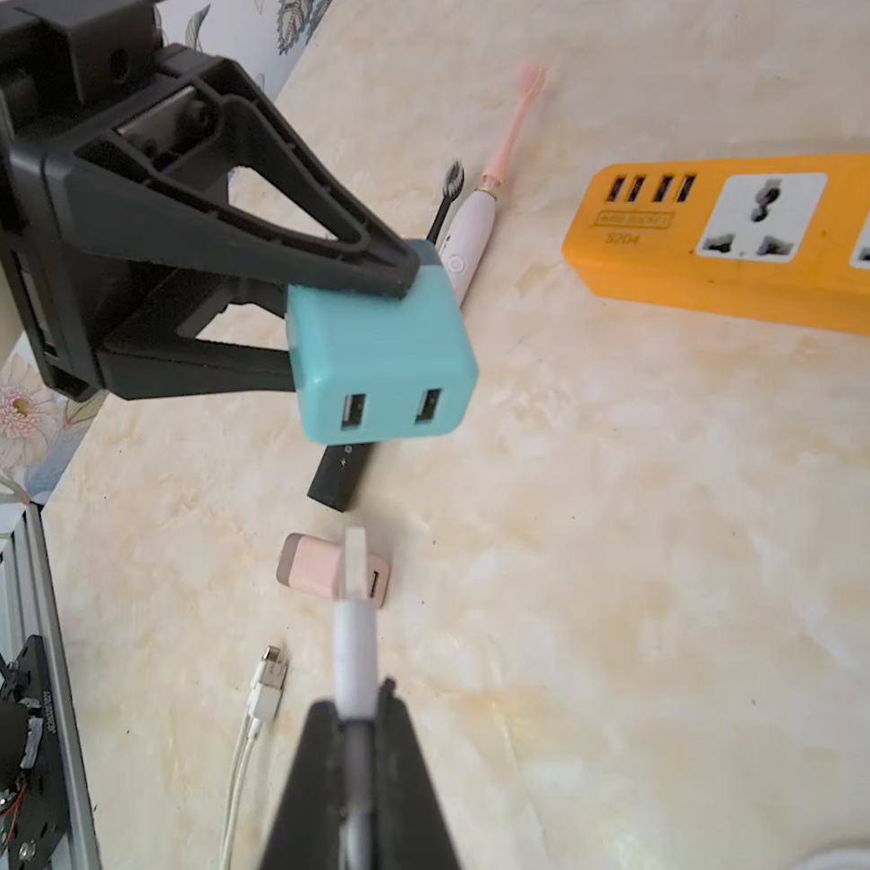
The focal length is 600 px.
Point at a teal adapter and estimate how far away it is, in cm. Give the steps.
Position in the image: (382, 356)
Opposite edges: (292, 368), (466, 330)
Size in pixels = √((466 - 292)² + (368 - 330)²) = 178 px
Actual size ≈ 4.0 cm
Distance from the camera = focal length · actual size / size in pixels = 600 · 4.0 / 178 = 13.5 cm
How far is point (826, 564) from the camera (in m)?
0.20
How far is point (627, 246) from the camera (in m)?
0.26
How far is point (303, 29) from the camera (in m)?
0.72
